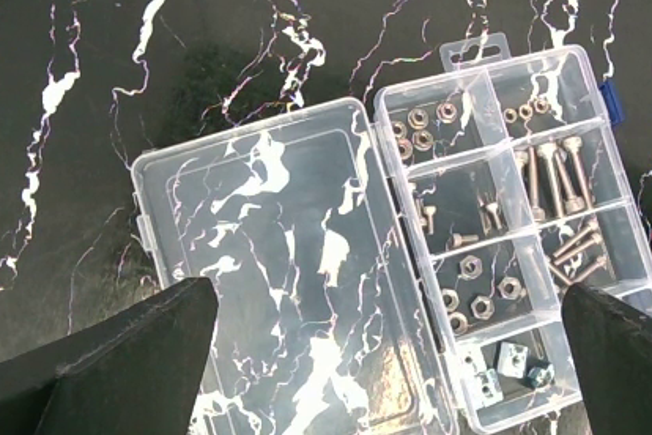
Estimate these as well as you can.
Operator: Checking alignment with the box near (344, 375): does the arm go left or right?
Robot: left
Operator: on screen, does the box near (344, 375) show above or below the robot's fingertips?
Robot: below
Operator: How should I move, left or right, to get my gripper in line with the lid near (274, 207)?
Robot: left
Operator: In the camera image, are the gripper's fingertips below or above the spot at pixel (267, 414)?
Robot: above
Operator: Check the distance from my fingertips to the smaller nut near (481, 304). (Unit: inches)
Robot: roughly 9.2 inches
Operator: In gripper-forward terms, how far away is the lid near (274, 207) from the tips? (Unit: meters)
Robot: roughly 0.157 meters
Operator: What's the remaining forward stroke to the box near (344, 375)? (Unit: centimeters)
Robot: roughly 8.0 centimeters
